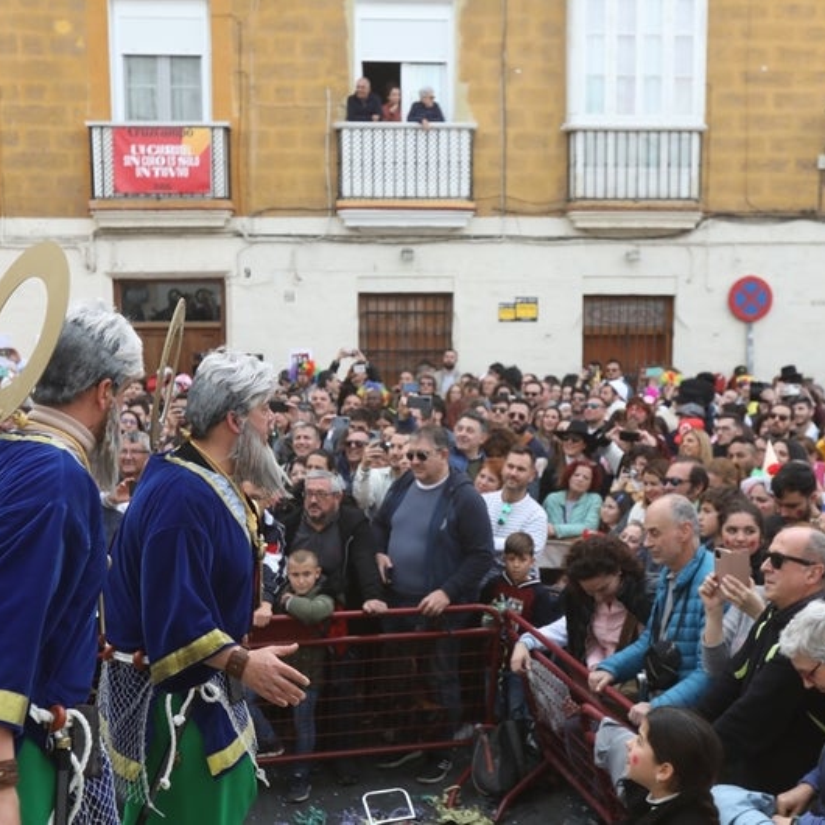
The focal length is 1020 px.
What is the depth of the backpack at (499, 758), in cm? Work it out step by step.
Edges: (499, 722), (499, 796)
True size ≈ 36.7 cm
Size in the image = 796 - 722 = 74 px
Depth = focal length * true size / size in the image = 1020 * 36.7 / 74 = 505.9 cm
